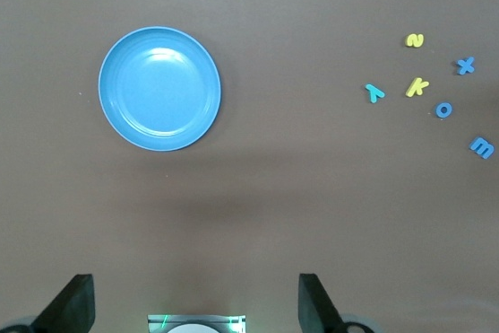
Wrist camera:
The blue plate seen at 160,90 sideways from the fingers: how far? Left 8.7 cm
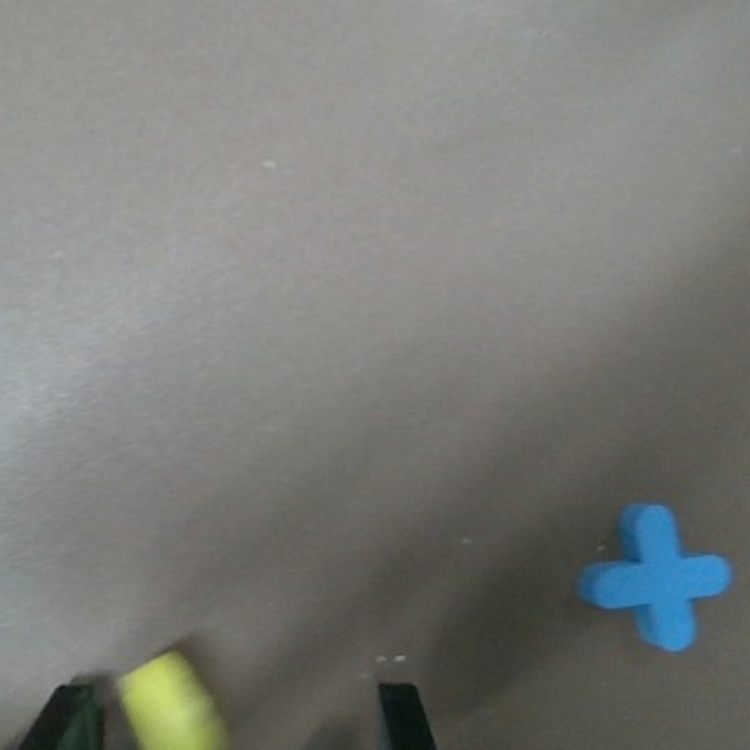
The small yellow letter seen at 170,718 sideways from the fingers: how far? Left 1.1 cm
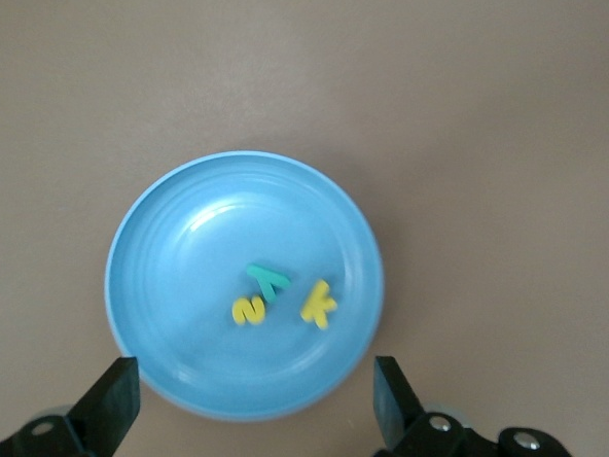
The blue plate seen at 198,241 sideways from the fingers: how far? Left 5.3 cm
